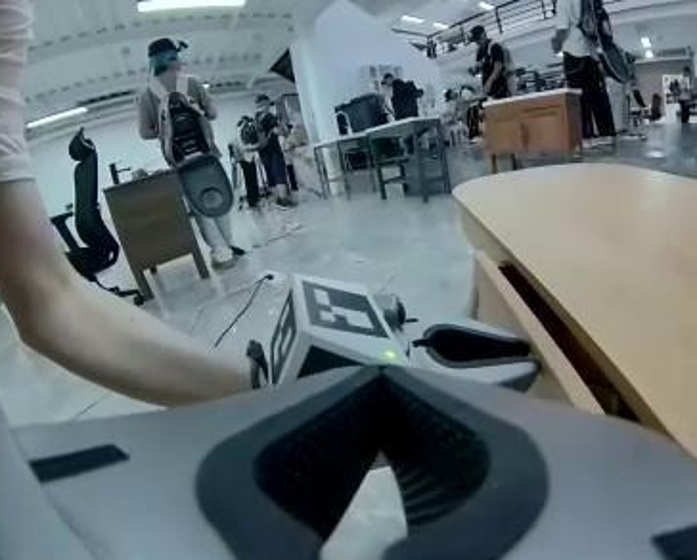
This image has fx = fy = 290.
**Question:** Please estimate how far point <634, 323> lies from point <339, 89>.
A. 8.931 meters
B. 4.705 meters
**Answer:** B

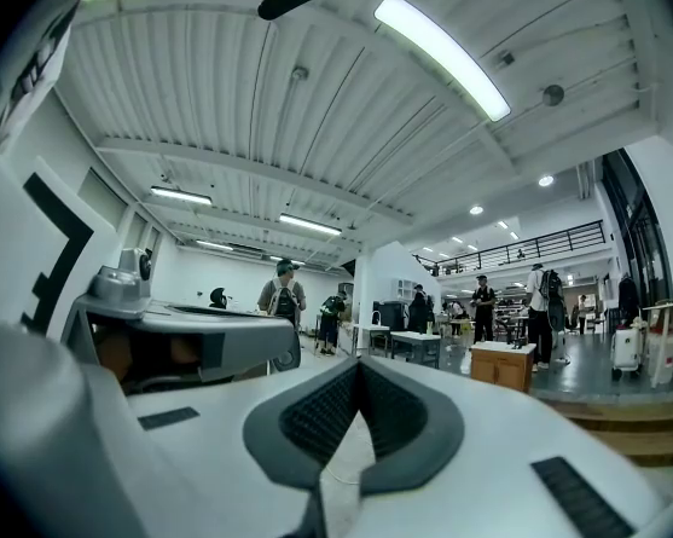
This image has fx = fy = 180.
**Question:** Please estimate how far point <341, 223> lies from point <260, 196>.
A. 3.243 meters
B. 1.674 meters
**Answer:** B

